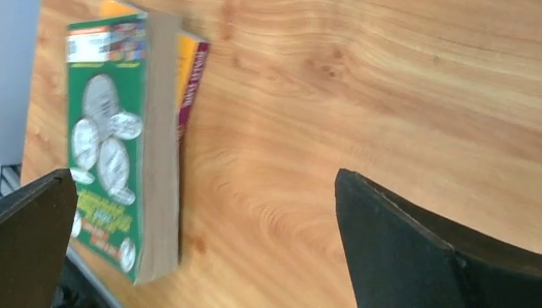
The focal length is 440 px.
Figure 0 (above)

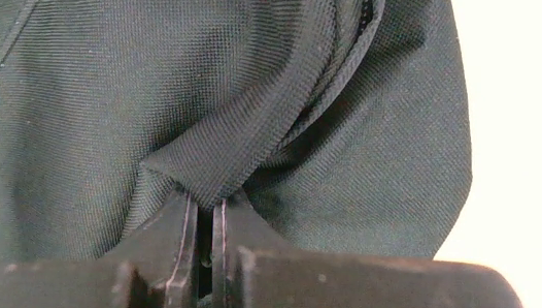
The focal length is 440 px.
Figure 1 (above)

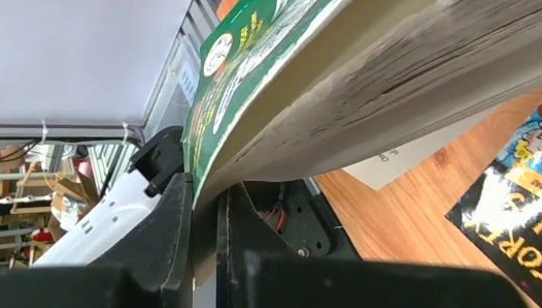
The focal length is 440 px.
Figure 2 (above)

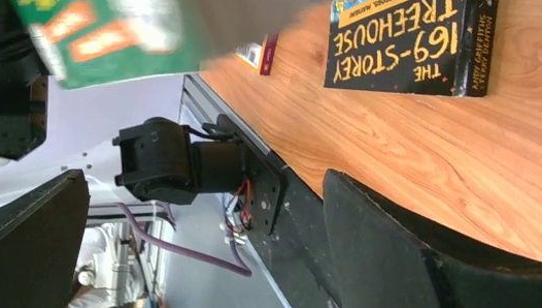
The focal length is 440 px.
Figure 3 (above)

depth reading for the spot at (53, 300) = 113 millimetres
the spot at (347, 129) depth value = 375 millimetres
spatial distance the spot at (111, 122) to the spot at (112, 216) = 190 millimetres
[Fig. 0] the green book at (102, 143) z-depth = 348 millimetres
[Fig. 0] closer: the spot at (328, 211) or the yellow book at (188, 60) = the spot at (328, 211)
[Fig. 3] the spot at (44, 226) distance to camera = 106 millimetres
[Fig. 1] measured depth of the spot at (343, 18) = 131 millimetres
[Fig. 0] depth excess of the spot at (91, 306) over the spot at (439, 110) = 205 millimetres
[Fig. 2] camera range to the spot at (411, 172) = 366 millimetres
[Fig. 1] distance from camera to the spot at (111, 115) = 152 millimetres
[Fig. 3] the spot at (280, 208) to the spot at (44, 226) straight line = 371 millimetres
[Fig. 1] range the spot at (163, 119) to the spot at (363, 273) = 125 millimetres
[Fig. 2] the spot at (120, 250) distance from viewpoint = 81 millimetres
